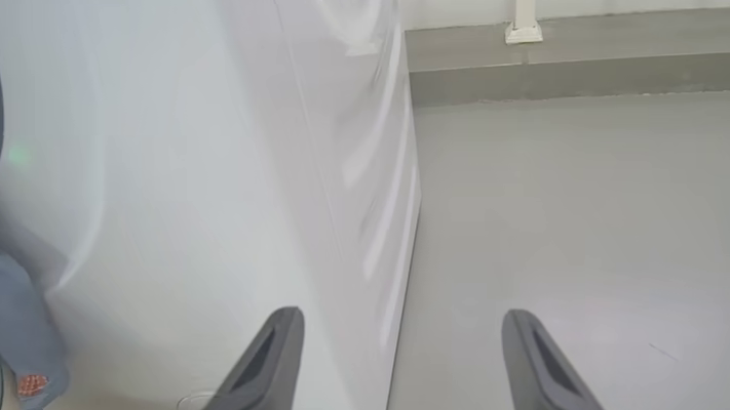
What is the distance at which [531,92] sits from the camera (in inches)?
41.45

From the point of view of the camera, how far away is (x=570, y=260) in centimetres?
64.5

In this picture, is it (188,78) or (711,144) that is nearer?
(188,78)

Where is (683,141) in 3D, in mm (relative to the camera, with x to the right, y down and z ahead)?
(525, -105, 833)

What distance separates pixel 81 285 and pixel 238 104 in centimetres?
19.1

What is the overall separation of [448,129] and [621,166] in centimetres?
33.3

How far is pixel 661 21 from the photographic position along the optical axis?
1106mm

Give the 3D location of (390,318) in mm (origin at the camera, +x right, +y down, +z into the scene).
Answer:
(26, 120, 526)

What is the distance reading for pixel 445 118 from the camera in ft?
3.479

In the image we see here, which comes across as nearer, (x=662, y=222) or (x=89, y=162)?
(x=89, y=162)

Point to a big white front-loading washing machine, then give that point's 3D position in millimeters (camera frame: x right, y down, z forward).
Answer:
(193, 130), at (-82, -35, 255)

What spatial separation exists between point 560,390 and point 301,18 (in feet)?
0.888

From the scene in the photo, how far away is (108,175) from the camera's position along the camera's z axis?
0.280 metres

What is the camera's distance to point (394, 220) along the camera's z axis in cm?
56.3

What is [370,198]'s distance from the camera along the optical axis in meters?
0.456

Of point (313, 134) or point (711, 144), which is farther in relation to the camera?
point (711, 144)

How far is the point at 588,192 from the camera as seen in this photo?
0.762 meters

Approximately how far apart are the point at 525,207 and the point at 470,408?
0.362 metres
